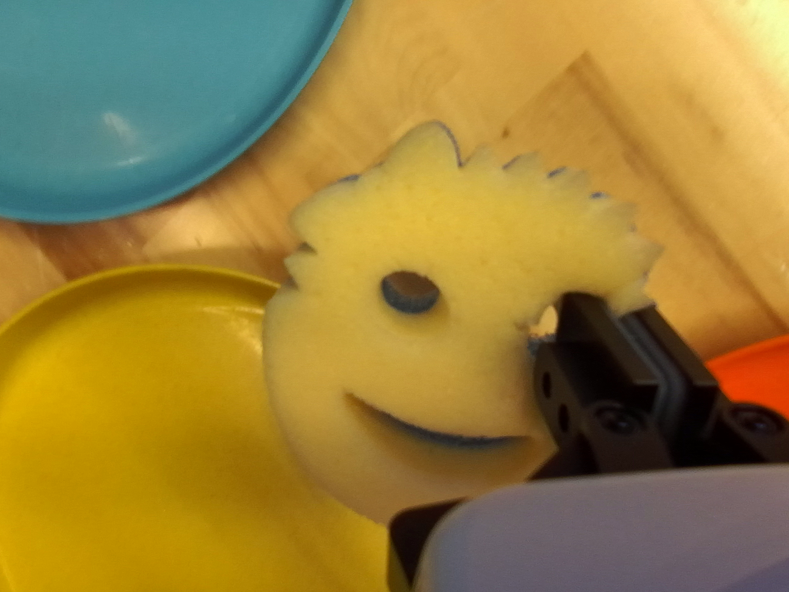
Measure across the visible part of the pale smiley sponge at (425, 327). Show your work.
Real span ≈ 9.8 cm
Endpoints: (323, 487), (535, 157)
Span in the image = √((535 − 323)² + (487 − 157)²) = 392 px
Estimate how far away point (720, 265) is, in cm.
24.0
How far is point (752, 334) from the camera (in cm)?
24.4
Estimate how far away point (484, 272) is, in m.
0.145
